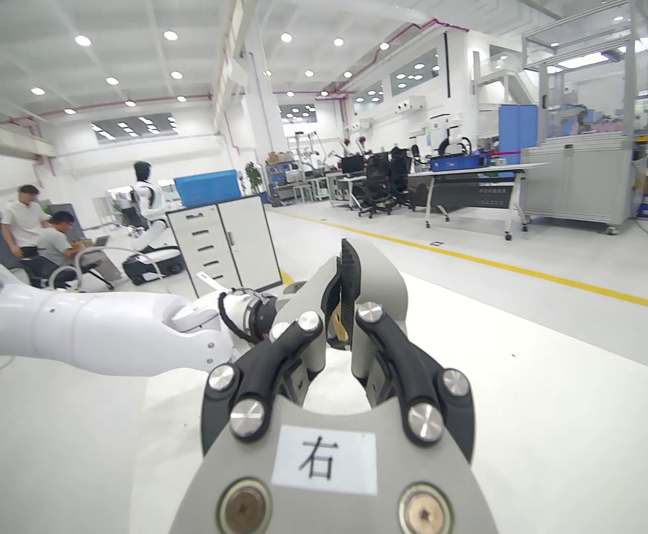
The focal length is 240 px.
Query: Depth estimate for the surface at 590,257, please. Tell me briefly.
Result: That's 1.7 m.
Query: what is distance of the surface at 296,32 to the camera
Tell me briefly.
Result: The surface at 296,32 sits about 4.4 m away.
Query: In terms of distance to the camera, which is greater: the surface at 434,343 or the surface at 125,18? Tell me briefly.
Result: The farther one is the surface at 125,18.
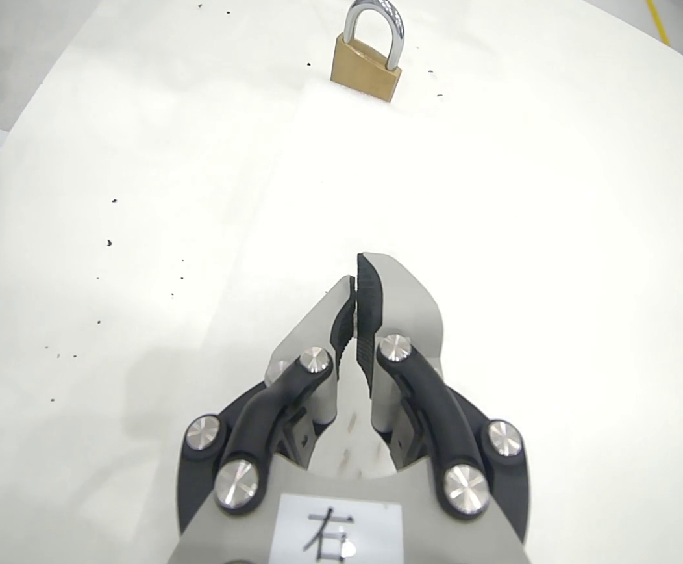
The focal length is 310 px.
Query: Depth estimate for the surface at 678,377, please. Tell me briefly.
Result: That's 0.2 m.
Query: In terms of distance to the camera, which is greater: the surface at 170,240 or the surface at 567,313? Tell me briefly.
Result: The farther one is the surface at 567,313.
